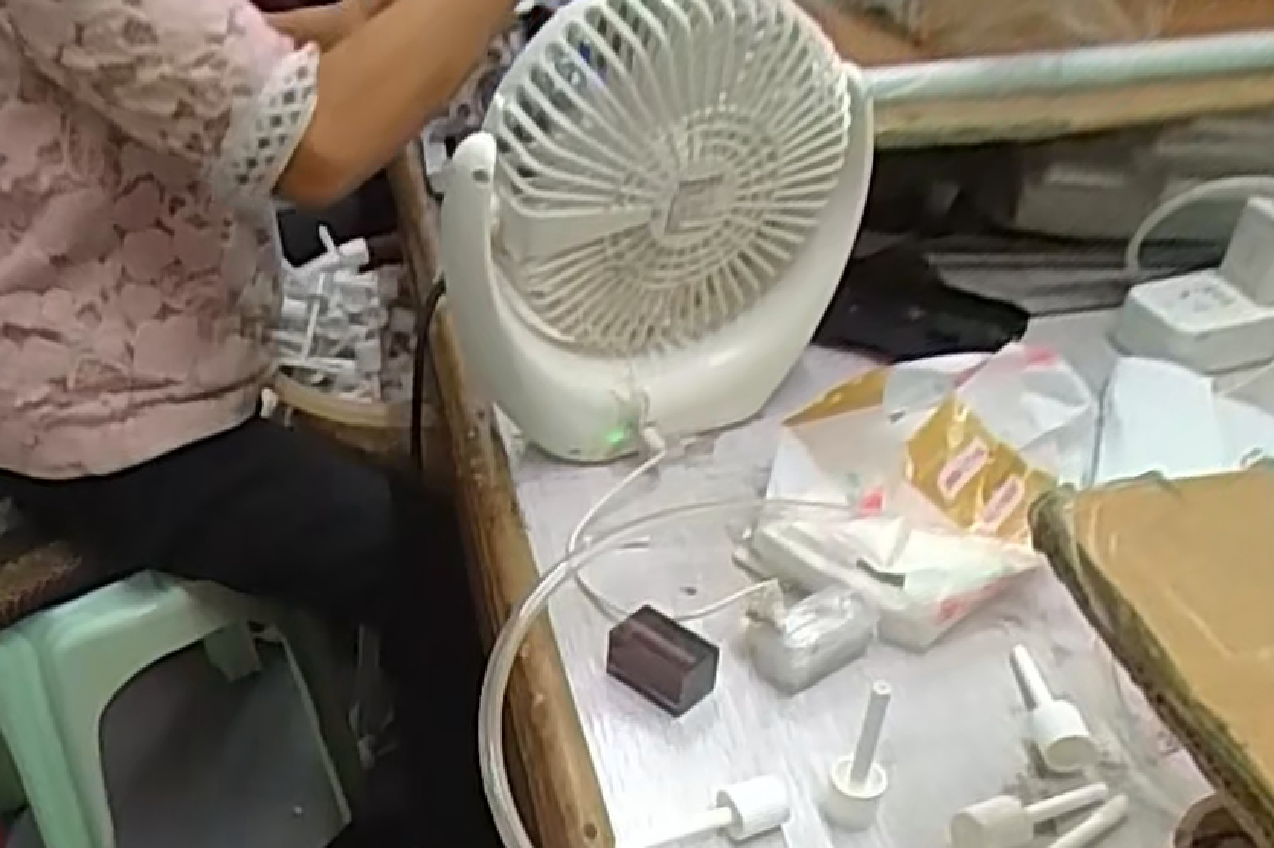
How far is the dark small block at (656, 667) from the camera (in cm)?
49.0
